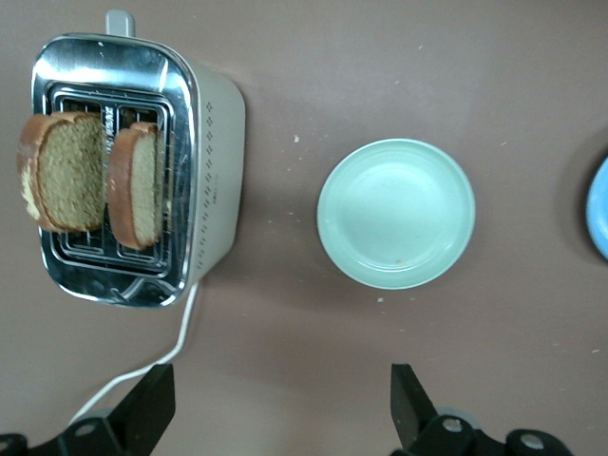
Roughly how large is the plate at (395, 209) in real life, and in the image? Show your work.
Actual size ≈ 20.1 cm
Edge pixels: (317, 214), (474, 214)
Size in the image = 474 - 317 = 157 px
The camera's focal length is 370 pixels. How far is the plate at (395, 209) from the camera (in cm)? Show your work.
Distance = focal length × actual size / size in the image = 370 × 20.1 / 157 = 47.4 cm
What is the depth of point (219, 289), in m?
0.550
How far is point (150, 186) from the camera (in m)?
0.320
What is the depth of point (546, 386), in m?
0.541
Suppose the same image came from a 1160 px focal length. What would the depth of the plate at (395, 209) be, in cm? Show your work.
Distance = focal length × actual size / size in the image = 1160 × 20.1 / 157 = 148.5 cm
